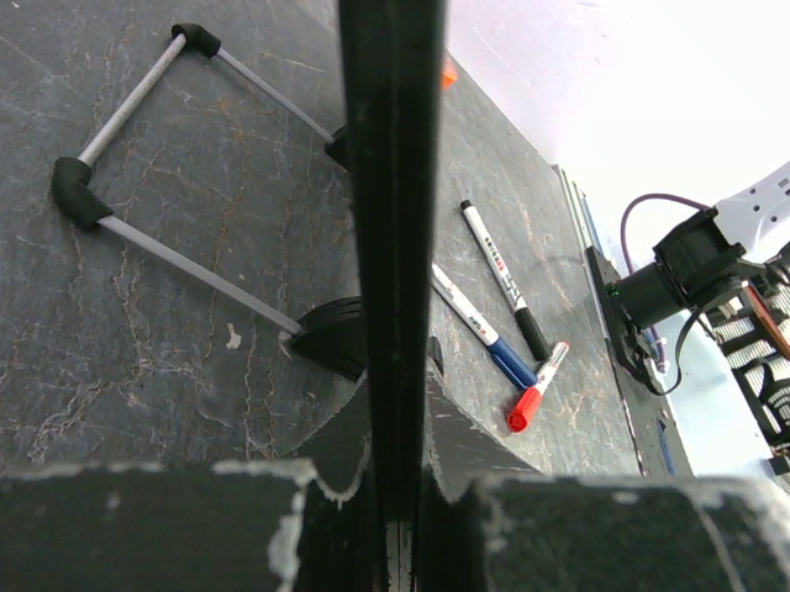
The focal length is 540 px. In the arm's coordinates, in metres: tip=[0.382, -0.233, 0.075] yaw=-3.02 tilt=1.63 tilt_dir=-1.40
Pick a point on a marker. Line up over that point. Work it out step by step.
Marker: pixel (499, 270)
Going straight down, the gripper lands at: (270, 455)
Gap right in the image ≈ 0.161 m
Gap up in the image ≈ 0.212 m
Image right, in the arm's axes = (cos(yaw), sin(yaw)) = (cos(-3.02), sin(-3.02)) = (-0.993, -0.121)
Image up, in the arm's axes = (-sin(yaw), cos(yaw)) = (0.121, -0.993)
Move = gap right × image right + gap up × image up = 0.161 × (-0.993, -0.121) + 0.212 × (0.121, -0.993) = (-0.134, -0.230) m
Target = tip + move = (0.382, -0.233) + (-0.134, -0.230) = (0.248, -0.463) m
Length of the move = √((-0.134)² + (-0.230)²) = 0.266 m
Already lined up (within 0.02 m)? 0.266 ≥ 0.02, so no
